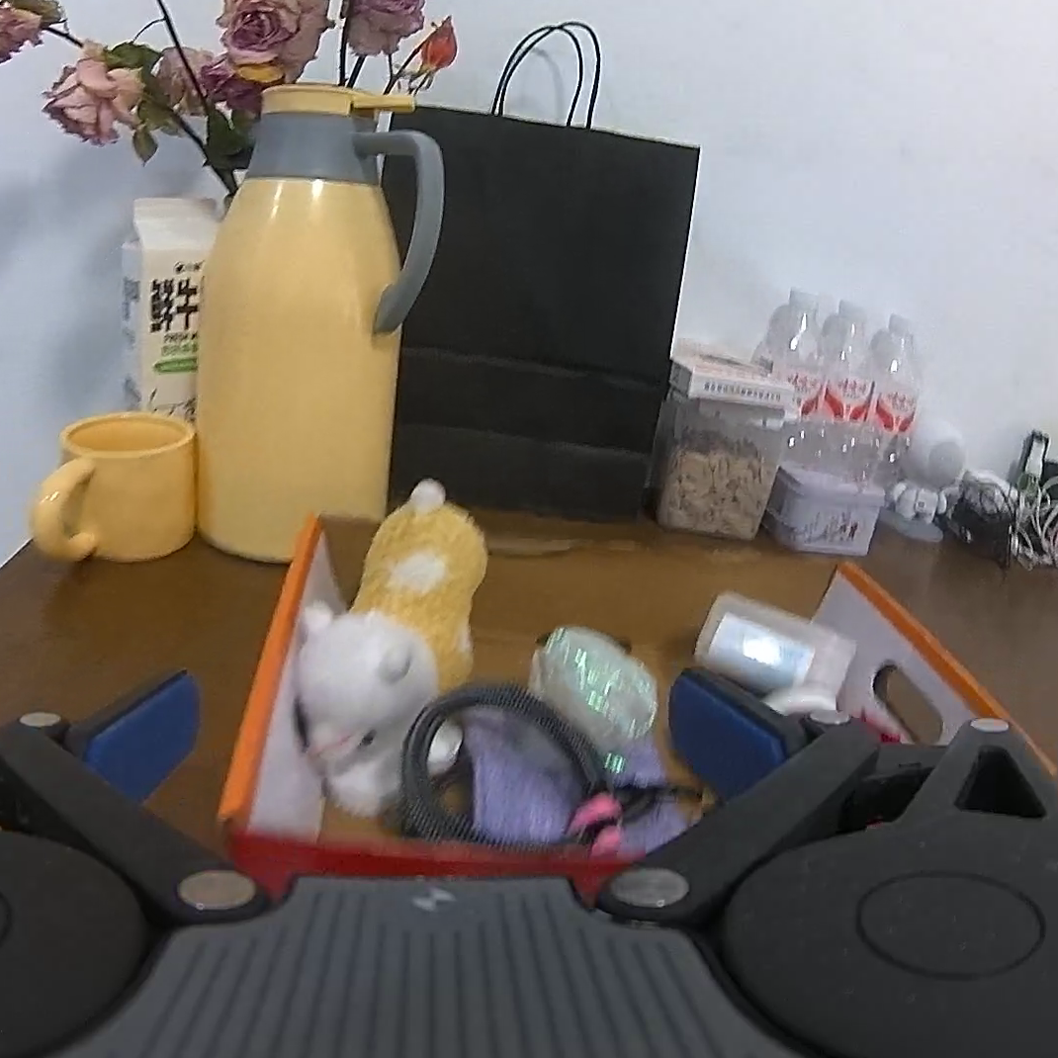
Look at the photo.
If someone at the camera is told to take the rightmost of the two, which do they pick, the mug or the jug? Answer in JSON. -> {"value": "the jug"}
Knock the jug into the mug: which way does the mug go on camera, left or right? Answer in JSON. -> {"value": "left"}
